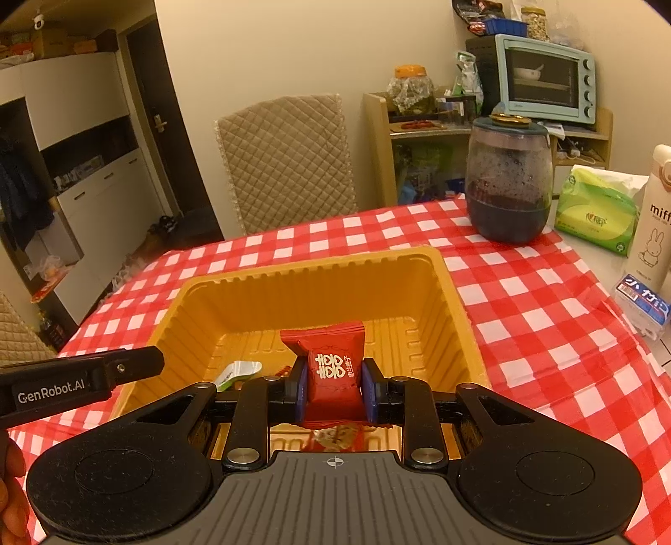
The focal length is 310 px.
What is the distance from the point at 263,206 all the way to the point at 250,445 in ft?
3.468

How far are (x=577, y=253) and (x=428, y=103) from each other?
0.783m

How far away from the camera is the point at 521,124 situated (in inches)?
11.64

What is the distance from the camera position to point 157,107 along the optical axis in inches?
89.01

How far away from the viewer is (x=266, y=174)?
0.985m

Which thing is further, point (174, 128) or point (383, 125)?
point (174, 128)

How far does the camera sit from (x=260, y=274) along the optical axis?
1.003ft

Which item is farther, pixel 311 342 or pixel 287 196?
pixel 287 196

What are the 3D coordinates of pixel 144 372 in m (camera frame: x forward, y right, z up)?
(0.136, -0.097, -0.042)

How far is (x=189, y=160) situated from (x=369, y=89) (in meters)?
2.258

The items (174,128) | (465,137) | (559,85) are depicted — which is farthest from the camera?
(174,128)

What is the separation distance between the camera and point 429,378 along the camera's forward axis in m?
0.243

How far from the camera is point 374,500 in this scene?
0.148 feet

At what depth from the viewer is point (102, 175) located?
185.0cm

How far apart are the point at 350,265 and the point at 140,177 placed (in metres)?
2.904

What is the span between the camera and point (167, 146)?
2503mm

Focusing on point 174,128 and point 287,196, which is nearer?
point 287,196

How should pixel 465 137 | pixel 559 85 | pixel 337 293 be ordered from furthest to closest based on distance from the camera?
pixel 465 137 → pixel 559 85 → pixel 337 293

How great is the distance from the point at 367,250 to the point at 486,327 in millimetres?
200

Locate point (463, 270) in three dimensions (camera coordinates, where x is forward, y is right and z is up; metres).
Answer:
(0.348, 0.152, 0.023)

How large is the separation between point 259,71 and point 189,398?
4.100 feet

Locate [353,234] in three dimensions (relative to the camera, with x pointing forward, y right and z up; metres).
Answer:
(0.462, 0.028, 0.083)

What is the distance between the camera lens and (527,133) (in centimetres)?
28.5
